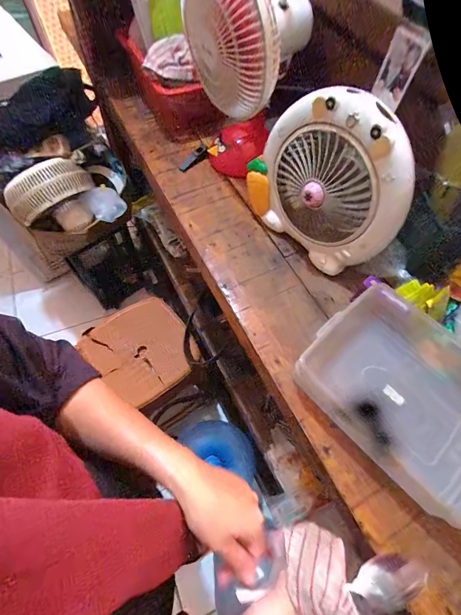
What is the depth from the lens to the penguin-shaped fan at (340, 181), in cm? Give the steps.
Opposite edges: (383, 103), (273, 231)
Actual size across the view ≈ 26.7 cm
Size in the image = √((383 - 273)² + (231 - 103)²) = 169 px
Focal length ≈ 310 px
Distance = focal length · actual size / size in the image = 310 · 26.7 / 169 = 49.0 cm
